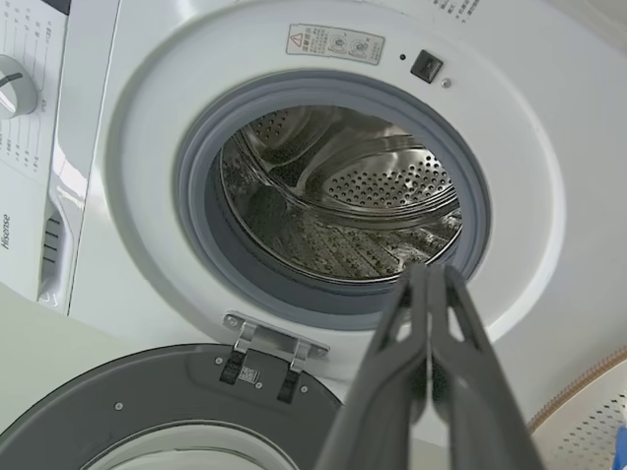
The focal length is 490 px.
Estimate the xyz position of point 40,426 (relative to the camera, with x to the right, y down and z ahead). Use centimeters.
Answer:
(-28.4, 20.3, 57.2)

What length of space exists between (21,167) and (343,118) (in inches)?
19.21

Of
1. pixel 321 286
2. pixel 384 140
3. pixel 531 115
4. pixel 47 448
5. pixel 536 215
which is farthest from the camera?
pixel 384 140

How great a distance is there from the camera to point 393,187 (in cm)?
92.7

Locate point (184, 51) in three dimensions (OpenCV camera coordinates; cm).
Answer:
(-10.9, -16.0, 46.0)

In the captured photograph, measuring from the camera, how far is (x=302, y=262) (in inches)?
27.72

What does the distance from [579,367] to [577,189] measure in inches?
11.20

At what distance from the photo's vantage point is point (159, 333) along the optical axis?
0.69m

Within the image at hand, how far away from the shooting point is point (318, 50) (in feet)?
1.44

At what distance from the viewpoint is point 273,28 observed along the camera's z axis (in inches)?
16.99

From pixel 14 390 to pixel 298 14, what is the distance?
1.24 metres

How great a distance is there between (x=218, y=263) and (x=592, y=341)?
0.48 meters

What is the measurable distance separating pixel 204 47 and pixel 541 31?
286 millimetres

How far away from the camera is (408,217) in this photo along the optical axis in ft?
3.13

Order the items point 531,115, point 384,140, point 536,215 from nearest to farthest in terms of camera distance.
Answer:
point 531,115
point 536,215
point 384,140

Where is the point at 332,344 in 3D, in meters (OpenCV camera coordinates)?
(0.026, 0.149, 0.673)

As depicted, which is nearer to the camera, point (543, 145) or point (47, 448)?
point (543, 145)

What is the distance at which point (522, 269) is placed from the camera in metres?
0.53

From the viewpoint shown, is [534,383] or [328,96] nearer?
[328,96]

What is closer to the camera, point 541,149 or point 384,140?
point 541,149

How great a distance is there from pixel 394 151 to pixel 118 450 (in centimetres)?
61.5

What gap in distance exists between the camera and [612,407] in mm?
524

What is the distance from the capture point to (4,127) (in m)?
0.56
